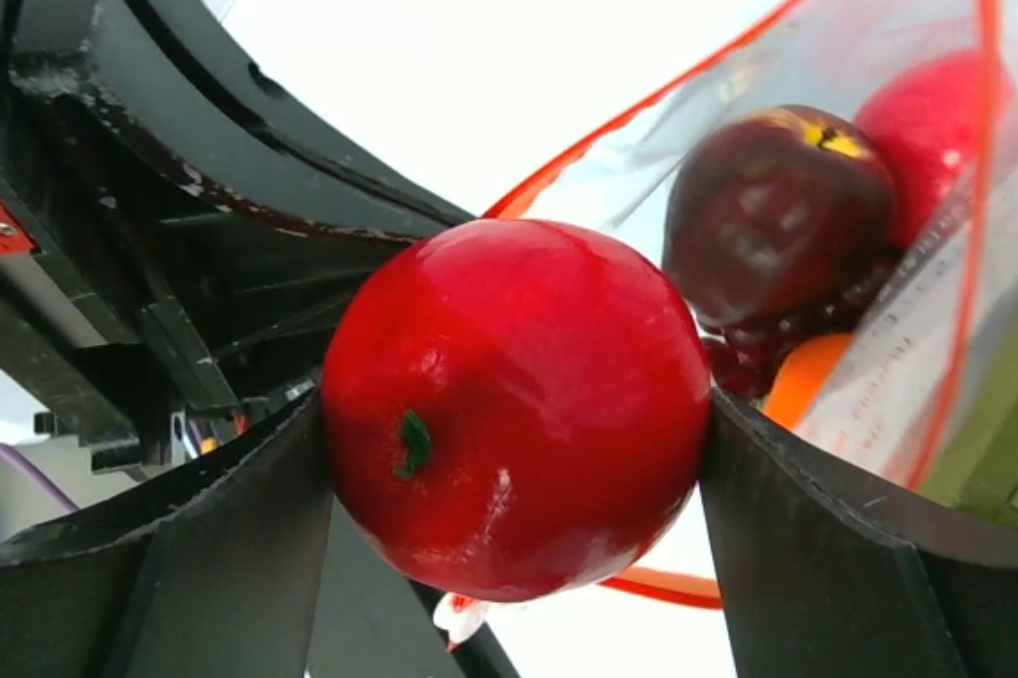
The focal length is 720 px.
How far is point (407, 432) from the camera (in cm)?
12.0
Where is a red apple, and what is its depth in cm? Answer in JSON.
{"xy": [515, 380], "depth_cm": 11.5}
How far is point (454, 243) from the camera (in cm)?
13.1
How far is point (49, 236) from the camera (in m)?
0.10
